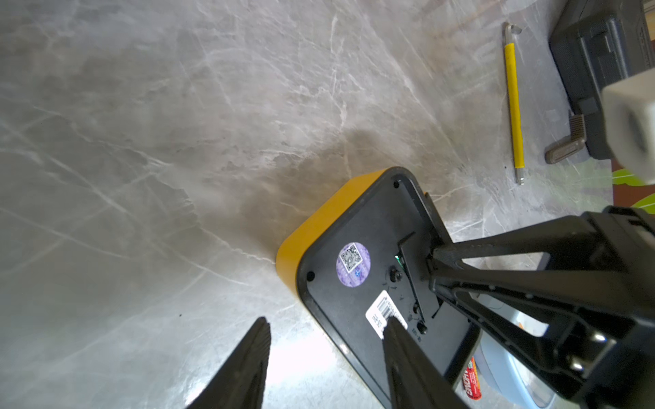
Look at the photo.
Of the two, the surface at [555, 226] and the surface at [66, 348], the farther is the surface at [555, 226].
Straight-line distance, the surface at [590, 311] to the surface at [66, 348]: 229 mm.
Of the surface at [497, 369] and the surface at [502, 190], the shallower in depth is the surface at [497, 369].
In the real scene, the surface at [497, 369] and the surface at [329, 348] are separated by 163 mm, point to point.
The depth of the surface at [590, 311] is 98 mm.
The surface at [329, 348] has a depth from the camera of 161 mm.
The segment joining the surface at [502, 190] and the surface at [471, 112] has a length of 96 mm.
The depth of the surface at [471, 112] is 248 mm.
